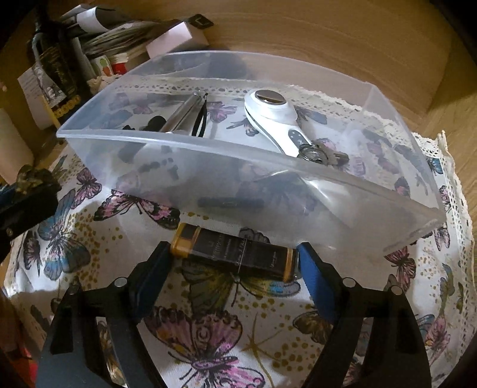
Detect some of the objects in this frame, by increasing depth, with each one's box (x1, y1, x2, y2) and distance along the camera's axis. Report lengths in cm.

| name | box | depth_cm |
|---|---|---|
| clear plastic bin | [58, 51, 445, 256] | 5.7 |
| white handheld massager | [244, 89, 312, 157] | 14.6 |

